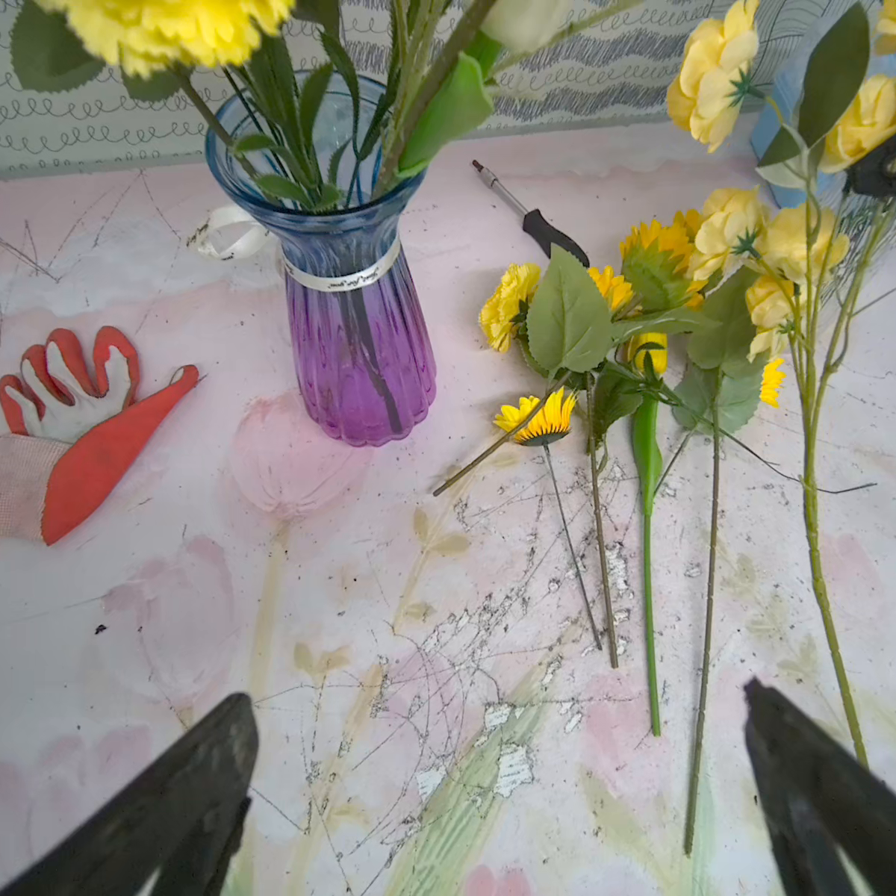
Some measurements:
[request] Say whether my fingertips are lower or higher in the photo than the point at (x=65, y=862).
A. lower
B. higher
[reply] B
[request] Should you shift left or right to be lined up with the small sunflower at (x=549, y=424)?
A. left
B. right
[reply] B
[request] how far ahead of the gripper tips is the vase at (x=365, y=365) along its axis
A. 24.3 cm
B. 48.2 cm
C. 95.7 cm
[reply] A
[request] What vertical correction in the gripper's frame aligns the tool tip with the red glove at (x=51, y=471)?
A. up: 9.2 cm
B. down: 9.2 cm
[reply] B
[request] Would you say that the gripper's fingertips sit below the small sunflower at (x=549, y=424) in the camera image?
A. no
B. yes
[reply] B
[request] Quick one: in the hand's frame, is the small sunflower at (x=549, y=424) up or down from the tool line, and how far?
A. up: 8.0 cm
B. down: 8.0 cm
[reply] B
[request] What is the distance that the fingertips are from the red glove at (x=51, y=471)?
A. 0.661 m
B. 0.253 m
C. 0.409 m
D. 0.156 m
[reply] C
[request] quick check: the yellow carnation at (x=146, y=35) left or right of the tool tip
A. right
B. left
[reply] B
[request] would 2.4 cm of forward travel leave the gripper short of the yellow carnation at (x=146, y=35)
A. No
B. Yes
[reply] B
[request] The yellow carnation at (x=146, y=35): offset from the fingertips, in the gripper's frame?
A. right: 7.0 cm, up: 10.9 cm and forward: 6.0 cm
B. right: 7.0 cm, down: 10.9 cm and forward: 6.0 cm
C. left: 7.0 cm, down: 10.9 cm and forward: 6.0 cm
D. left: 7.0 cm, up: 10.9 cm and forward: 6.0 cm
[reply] D
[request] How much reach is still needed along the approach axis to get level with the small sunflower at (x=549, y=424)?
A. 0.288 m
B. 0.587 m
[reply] A
